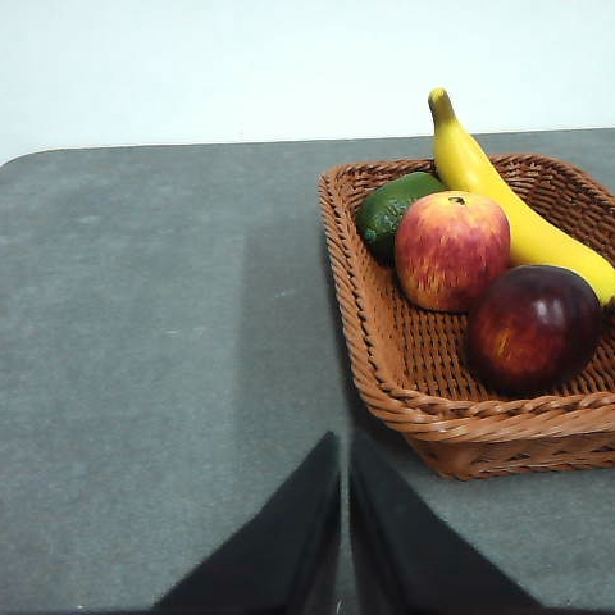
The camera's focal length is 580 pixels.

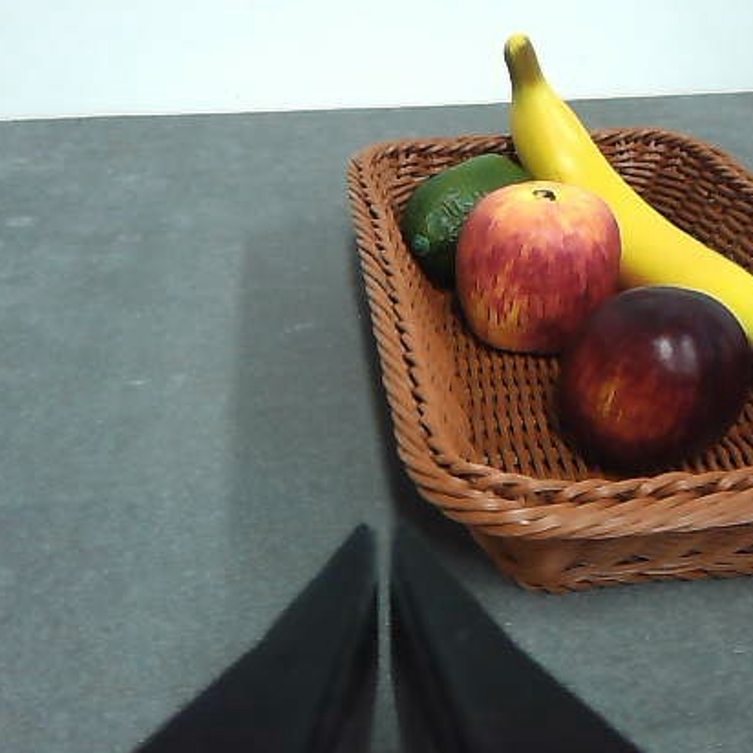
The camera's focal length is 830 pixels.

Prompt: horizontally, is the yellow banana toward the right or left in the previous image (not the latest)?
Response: right

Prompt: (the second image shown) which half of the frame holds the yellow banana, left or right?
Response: right

